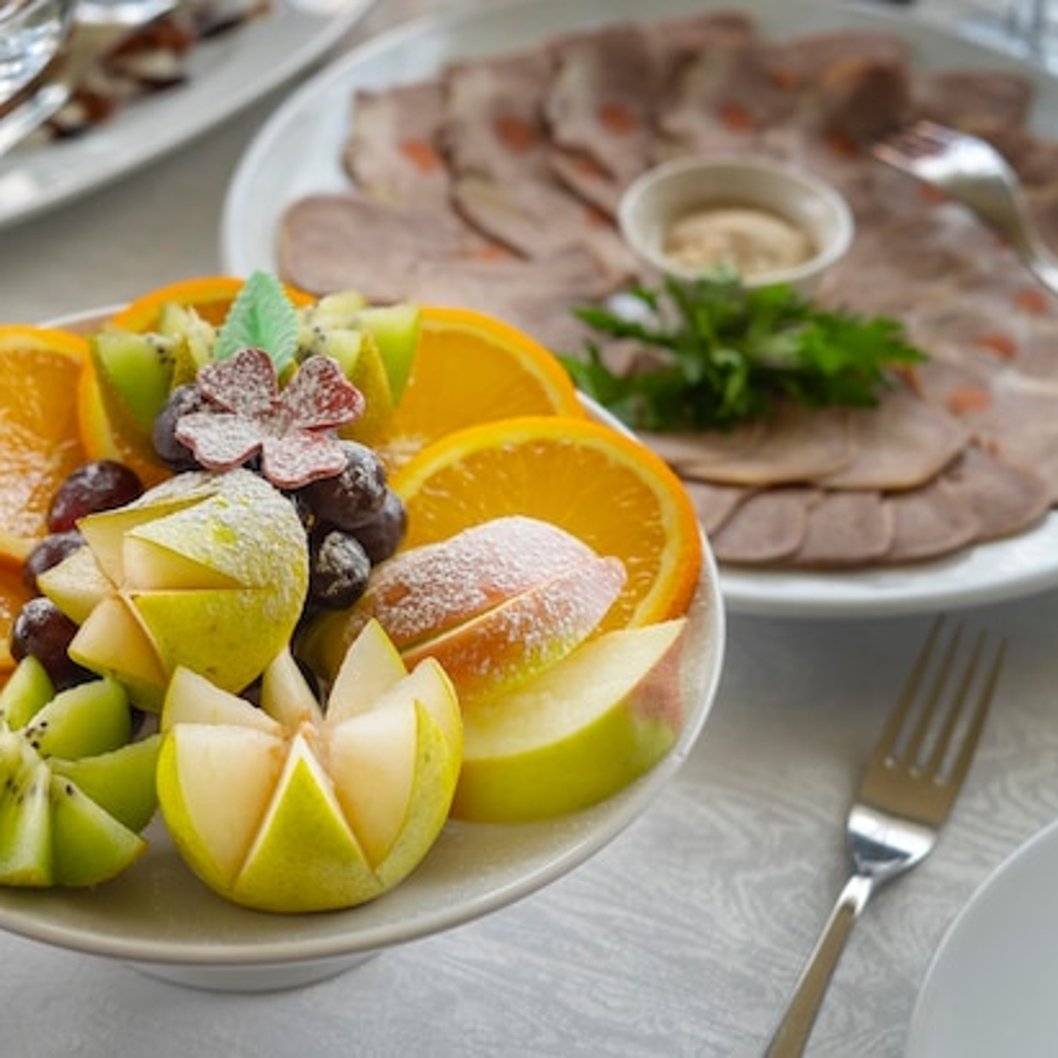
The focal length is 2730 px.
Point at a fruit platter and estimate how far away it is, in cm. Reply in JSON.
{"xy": [240, 629], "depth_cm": 58.5}
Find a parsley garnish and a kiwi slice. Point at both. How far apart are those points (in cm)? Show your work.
Parsley garnish: pixel (740, 356), depth ~ 82.3 cm
Kiwi slice: pixel (9, 776), depth ~ 57.5 cm
Gap in the image plane ~ 21.5 cm
Depth gap = 82.3 - 57.5 = 24.8 cm
Straight-line distance = sqrt(gap in the image plane**2 + depth gap**2) = sqrt(21.5**2 + 24.8**2) = 32.8 cm
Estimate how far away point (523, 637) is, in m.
0.60
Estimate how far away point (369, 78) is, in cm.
99.7
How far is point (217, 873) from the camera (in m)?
0.57
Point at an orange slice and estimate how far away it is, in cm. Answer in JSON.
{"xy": [565, 498], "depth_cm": 65.8}
